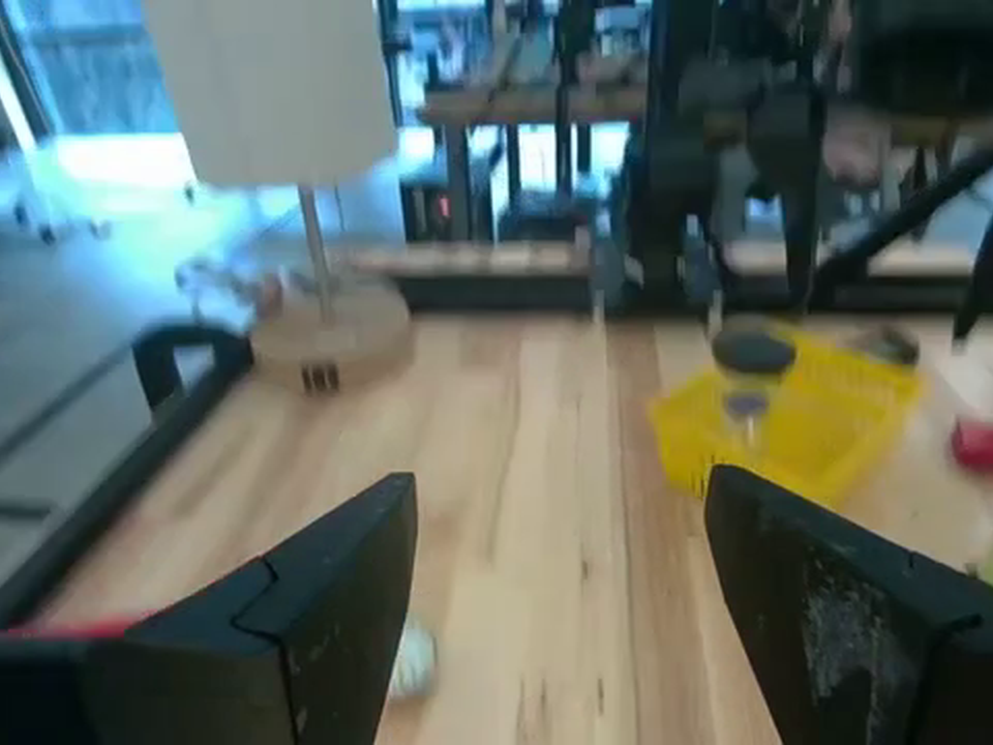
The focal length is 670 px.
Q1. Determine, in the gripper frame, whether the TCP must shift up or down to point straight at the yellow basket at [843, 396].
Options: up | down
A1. down

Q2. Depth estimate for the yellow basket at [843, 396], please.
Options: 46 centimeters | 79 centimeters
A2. 46 centimeters

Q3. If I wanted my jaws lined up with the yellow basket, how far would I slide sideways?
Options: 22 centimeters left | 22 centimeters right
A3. 22 centimeters right

